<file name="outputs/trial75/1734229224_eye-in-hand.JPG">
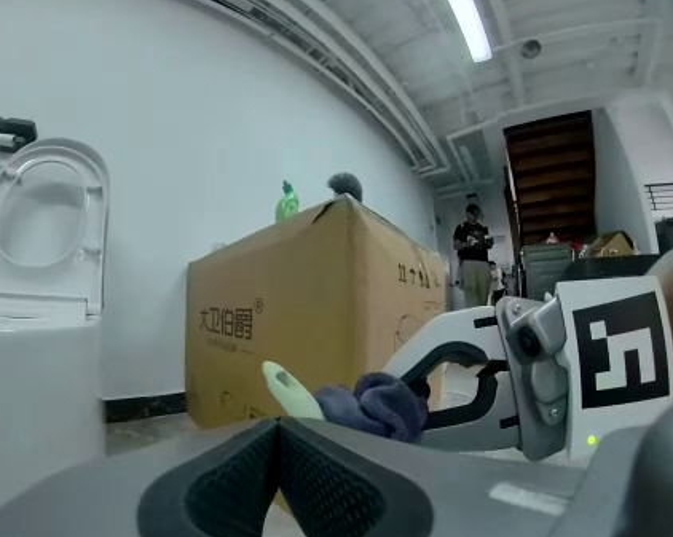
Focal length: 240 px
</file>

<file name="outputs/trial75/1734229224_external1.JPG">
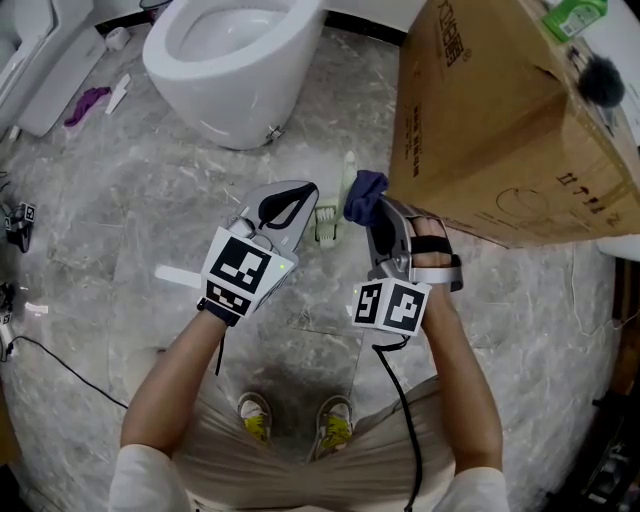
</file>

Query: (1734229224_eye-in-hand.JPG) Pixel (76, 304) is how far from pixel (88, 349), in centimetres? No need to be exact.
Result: 34 cm
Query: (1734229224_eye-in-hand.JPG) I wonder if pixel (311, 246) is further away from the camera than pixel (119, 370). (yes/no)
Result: No
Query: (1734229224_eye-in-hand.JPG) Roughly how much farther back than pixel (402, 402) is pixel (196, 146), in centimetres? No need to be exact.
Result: 85 cm
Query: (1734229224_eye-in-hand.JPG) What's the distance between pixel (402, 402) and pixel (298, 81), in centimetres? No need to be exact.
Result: 226 cm
